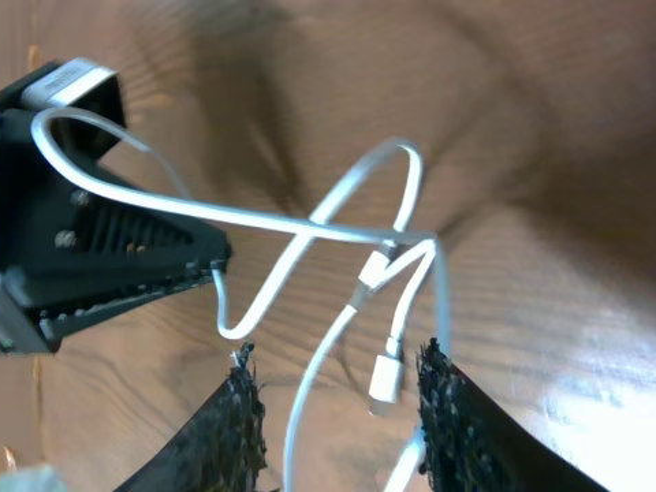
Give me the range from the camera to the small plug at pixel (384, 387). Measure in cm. 19.1 centimeters.
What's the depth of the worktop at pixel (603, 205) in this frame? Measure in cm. 13.0 centimeters.
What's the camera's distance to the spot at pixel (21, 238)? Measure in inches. 6.3 inches.
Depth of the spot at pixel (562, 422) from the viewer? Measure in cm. 14.0 centimeters.
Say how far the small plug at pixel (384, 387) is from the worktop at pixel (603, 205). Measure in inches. 4.4 inches.
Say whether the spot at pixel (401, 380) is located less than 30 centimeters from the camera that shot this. Yes.
